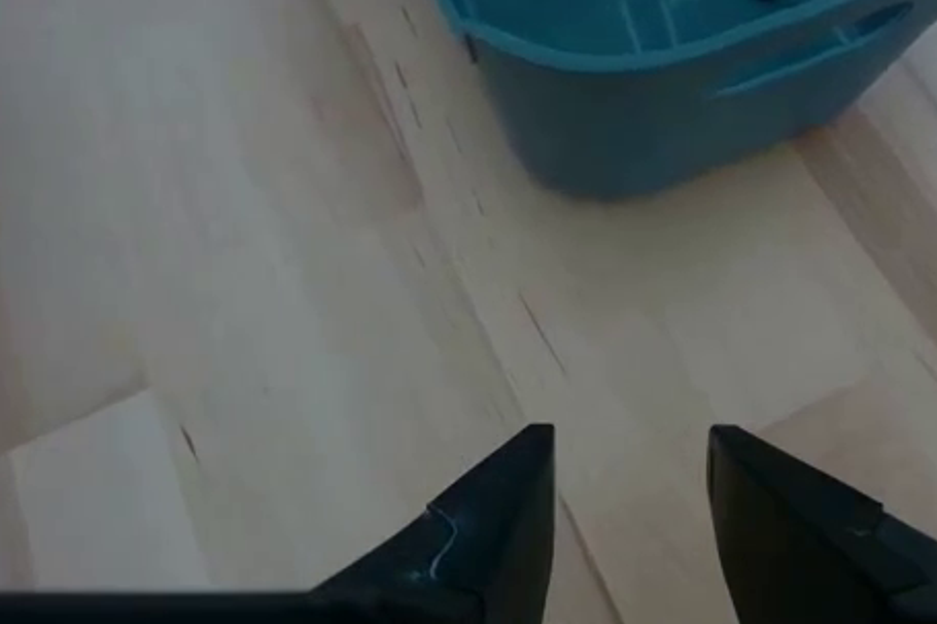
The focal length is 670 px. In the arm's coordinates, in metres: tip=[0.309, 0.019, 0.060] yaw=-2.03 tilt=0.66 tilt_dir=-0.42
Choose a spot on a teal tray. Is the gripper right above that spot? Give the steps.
Teal tray: pixel (723, 83)
Going straight down, the gripper lands at: (613, 482)
Gap right in the picture ~ 0.023 m
Gap up in the picture ~ 0.080 m
Picture right, in the arm's axes = (cos(yaw), sin(yaw)) = (cos(-2.03), sin(-2.03)) = (-0.443, -0.896)
Picture up, in the arm's axes = (-sin(yaw), cos(yaw)) = (0.896, -0.443)
Move = gap right * picture right + gap up * picture up = 0.023 * (-0.443, -0.896) + 0.080 * (0.896, -0.443) = (0.061, -0.056) m
New position = tip + move = (0.309, 0.019) + (0.061, -0.056) = (0.370, -0.037) m
Length of the move = sqrt(0.061**2 + (-0.056)**2) = 0.083 m
Lined up (within 0.02 m)? 0.083 >= 0.02, so no
